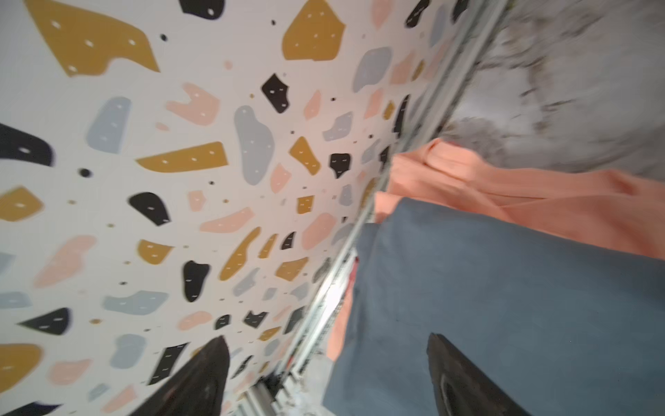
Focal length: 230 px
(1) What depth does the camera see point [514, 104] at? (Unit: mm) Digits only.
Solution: 237
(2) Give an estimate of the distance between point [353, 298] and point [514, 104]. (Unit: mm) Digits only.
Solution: 248
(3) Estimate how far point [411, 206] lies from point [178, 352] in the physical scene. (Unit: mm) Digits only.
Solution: 291
